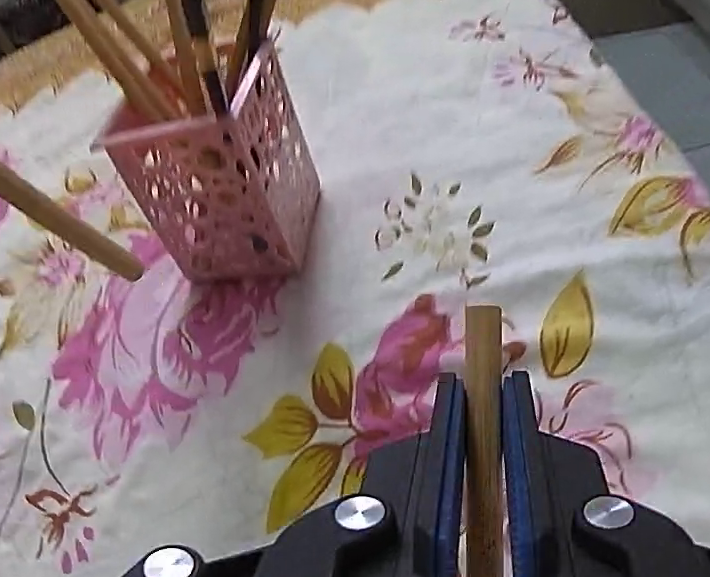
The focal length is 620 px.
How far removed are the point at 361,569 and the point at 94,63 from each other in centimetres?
58.0

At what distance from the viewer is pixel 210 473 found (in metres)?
0.256

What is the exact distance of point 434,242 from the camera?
0.996ft

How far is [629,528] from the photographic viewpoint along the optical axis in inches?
2.68

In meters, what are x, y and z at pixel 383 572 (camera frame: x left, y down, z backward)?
(-0.002, 0.035, -0.070)

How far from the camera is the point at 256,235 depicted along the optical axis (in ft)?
0.971

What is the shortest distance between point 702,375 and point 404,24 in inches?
13.74

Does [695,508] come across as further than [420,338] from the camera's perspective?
No

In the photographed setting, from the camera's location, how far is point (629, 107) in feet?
1.092

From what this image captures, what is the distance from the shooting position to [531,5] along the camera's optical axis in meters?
0.425

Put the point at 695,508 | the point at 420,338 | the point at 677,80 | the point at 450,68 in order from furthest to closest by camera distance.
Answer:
the point at 677,80, the point at 450,68, the point at 420,338, the point at 695,508

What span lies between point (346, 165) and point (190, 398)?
0.163 meters

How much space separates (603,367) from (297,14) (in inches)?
16.05

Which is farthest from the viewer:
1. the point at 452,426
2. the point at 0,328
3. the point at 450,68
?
the point at 450,68

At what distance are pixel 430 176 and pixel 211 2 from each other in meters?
0.360

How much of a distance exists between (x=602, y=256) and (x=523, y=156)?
3.37 inches

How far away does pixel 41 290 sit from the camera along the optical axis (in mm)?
362

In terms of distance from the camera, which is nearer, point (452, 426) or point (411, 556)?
point (411, 556)

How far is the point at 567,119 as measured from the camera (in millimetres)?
335

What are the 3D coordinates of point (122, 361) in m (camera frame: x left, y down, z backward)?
(0.123, 0.039, -0.307)

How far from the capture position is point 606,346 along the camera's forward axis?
0.240 metres

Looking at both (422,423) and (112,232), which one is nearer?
(422,423)

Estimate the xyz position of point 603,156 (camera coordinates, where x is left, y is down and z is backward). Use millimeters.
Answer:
(-133, -72, -309)
